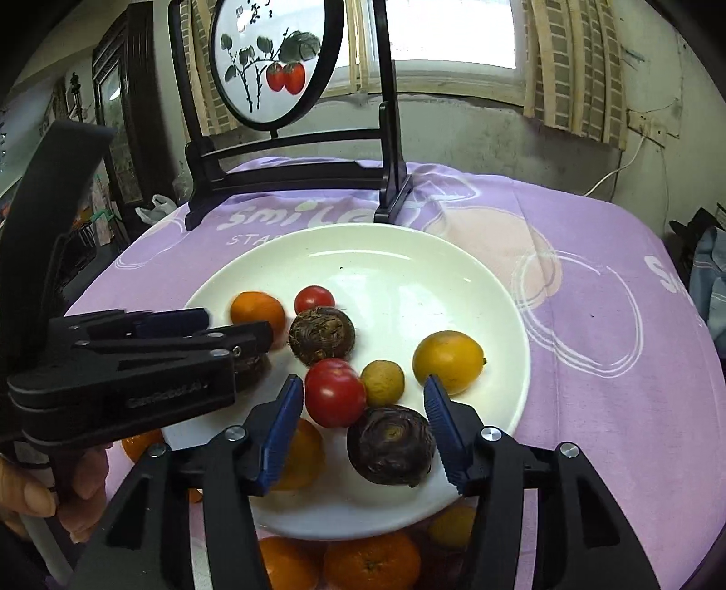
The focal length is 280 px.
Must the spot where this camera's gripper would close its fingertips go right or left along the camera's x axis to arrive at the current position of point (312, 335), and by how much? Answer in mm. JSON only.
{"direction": "left", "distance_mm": 34}

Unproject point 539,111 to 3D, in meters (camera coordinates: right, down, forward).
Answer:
(0.481, -0.542, 0.508)

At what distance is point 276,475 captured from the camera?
7.2cm

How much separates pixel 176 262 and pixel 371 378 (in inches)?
12.77

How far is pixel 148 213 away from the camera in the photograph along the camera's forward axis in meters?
0.937

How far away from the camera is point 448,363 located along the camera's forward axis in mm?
143

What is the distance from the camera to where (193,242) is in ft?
1.140

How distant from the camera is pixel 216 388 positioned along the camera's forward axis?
8.6 cm

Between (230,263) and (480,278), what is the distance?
21.9cm

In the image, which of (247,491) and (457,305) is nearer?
(247,491)

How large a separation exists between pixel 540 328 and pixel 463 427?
14.6cm

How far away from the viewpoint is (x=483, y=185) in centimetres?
36.2

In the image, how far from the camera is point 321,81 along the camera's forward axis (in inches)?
8.88

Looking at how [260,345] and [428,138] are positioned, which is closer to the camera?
[260,345]

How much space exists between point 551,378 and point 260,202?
44.2 centimetres

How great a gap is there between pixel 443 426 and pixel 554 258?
24.1cm

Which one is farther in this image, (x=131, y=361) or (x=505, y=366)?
(x=505, y=366)

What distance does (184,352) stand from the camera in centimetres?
8.0

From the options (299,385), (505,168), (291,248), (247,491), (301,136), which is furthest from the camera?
(505,168)

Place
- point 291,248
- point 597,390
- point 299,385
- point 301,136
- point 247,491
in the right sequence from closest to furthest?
point 247,491 → point 299,385 → point 597,390 → point 291,248 → point 301,136

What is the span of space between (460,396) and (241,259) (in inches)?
8.67

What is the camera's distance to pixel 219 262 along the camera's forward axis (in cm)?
29.4

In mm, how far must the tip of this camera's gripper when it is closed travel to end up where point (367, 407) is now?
24

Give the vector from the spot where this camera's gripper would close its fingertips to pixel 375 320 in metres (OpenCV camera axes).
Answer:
(0.008, -0.028, 0.083)

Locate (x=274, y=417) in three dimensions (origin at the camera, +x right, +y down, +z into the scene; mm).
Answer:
(-31, 37, 87)

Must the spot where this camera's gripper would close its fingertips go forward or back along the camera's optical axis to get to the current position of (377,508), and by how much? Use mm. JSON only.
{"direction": "back", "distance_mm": 23}

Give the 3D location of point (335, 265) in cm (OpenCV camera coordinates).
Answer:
(-2.7, -4.1, 25.8)
